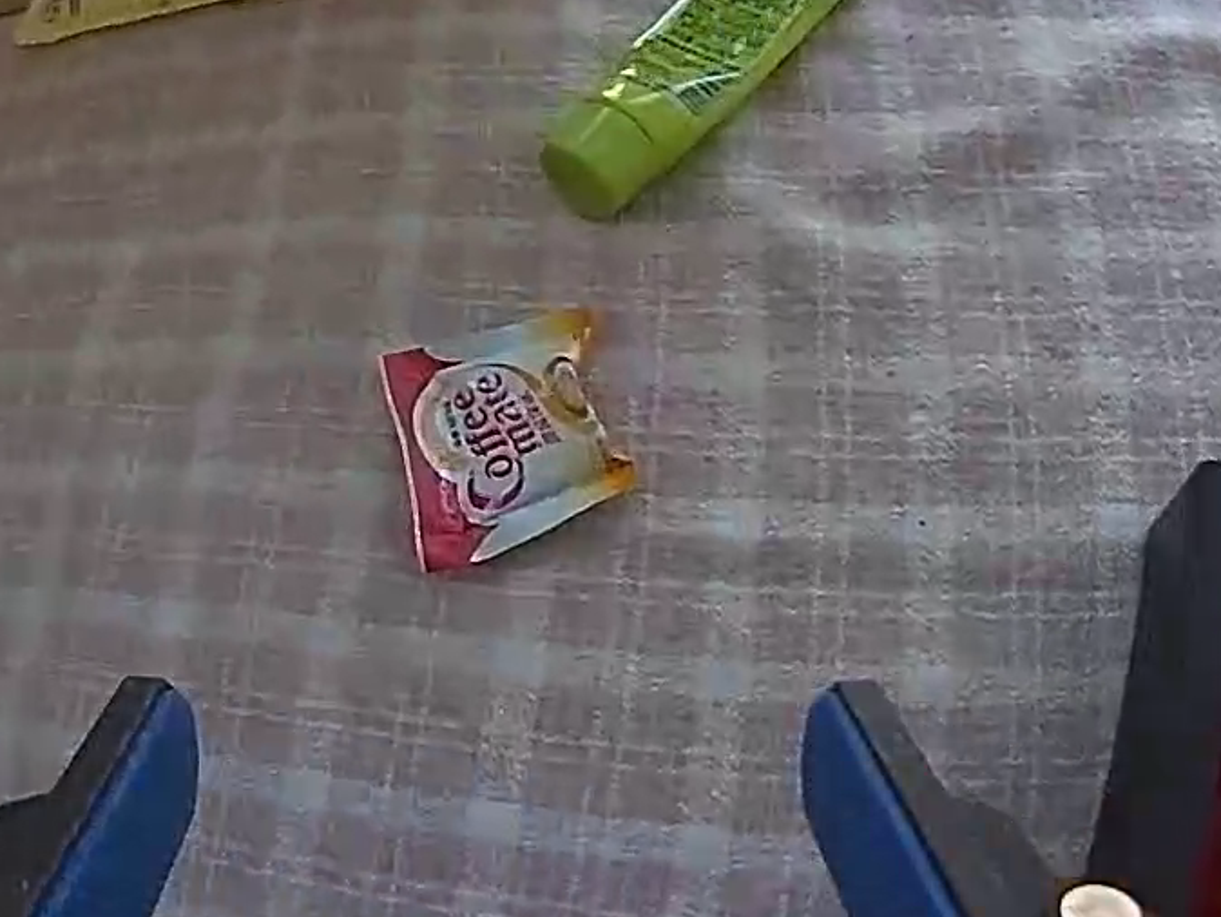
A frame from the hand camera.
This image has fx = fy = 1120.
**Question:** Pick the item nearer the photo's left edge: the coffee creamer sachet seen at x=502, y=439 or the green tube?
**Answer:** the coffee creamer sachet

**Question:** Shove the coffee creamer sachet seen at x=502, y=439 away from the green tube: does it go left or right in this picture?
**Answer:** left

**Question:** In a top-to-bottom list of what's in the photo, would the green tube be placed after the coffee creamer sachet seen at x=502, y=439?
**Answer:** no

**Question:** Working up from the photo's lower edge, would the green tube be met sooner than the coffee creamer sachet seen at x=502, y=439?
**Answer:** no

